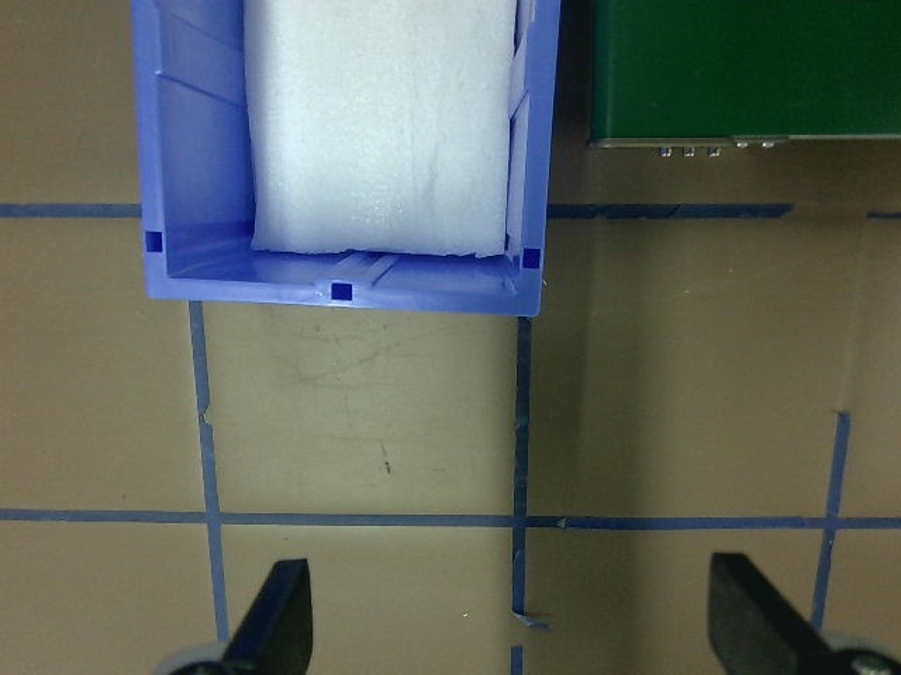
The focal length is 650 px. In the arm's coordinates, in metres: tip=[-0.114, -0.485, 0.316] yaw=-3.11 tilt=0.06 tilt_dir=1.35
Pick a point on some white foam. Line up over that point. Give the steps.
White foam: at (376, 97)
Going straight down, the gripper lands at: (480, 344)
Error right in the picture ~ -0.063 m
Error up in the picture ~ 0.166 m
Picture right, in the arm's axes = (cos(yaw), sin(yaw)) = (cos(-3.11), sin(-3.11)) = (-1.000, -0.032)
Picture up, in the arm's axes = (-sin(yaw), cos(yaw)) = (0.032, -1.000)
Move = error right * picture right + error up * picture up = -0.063 * (-1.000, -0.032) + 0.166 * (0.032, -1.000) = (0.068, -0.164) m
Target = tip + move = (-0.114, -0.485) + (0.068, -0.164) = (-0.046, -0.649) m
Distance to move = sqrt(0.068**2 + (-0.164)**2) = 0.178 m
Already lined up (within 0.02 m)? 0.178 >= 0.02, so no
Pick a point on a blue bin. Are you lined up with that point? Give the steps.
Blue bin: at (189, 41)
Going straight down, the gripper lands at: (480, 344)
Error right in the picture ~ -0.150 m
Error up in the picture ~ 0.184 m
Picture right, in the arm's axes = (cos(yaw), sin(yaw)) = (cos(-3.11), sin(-3.11)) = (-1.000, -0.032)
Picture up, in the arm's axes = (-sin(yaw), cos(yaw)) = (0.032, -1.000)
Move = error right * picture right + error up * picture up = -0.150 * (-1.000, -0.032) + 0.184 * (0.032, -1.000) = (0.156, -0.179) m
Target = tip + move = (-0.114, -0.485) + (0.156, -0.179) = (0.042, -0.664) m
Distance to move = sqrt(0.156**2 + (-0.179)**2) = 0.237 m
Lined up (within 0.02 m)? 0.237 >= 0.02, so no
